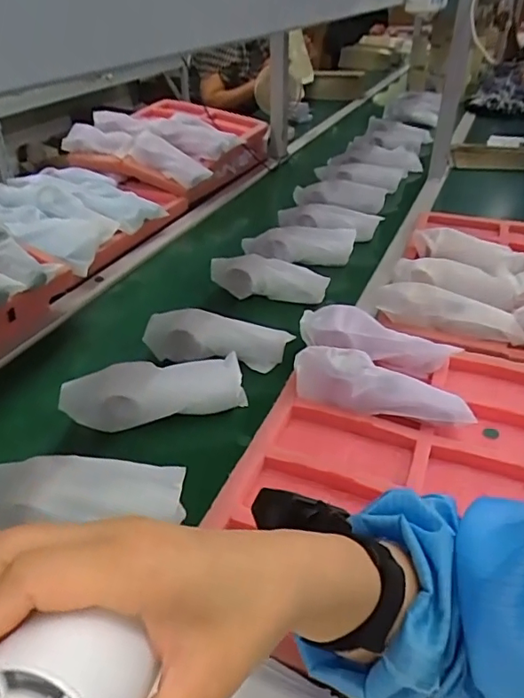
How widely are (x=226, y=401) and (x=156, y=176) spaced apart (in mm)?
672

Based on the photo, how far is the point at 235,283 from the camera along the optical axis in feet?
2.741

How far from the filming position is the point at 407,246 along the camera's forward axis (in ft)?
3.089

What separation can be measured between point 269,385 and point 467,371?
258 millimetres

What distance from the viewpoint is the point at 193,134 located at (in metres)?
1.145

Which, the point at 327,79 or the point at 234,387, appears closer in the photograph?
the point at 234,387

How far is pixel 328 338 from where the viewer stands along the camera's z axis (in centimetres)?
64.6

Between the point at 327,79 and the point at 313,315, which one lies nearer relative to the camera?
the point at 313,315

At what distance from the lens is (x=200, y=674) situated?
0.620 ft

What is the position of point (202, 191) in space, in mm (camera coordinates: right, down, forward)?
(-129, -344, 1137)

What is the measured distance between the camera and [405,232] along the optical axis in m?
0.970

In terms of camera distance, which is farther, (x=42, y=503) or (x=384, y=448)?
(x=384, y=448)

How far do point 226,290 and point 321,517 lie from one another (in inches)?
22.33

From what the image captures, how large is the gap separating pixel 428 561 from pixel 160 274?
0.868 m

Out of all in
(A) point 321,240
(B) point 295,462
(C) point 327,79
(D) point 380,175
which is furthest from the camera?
(C) point 327,79

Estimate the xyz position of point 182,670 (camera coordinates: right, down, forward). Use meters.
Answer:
(-0.029, 0.116, 0.188)

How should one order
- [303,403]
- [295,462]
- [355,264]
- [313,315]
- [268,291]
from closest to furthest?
[295,462]
[303,403]
[313,315]
[268,291]
[355,264]

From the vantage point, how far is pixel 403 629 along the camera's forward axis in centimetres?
28.0

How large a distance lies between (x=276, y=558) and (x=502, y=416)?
446 millimetres

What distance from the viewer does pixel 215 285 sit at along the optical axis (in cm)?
84.2

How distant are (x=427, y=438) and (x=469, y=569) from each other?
26.3 centimetres

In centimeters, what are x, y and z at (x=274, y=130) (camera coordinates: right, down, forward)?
(3.4, -57.3, 136.3)

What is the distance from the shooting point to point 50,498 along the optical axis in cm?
46.6
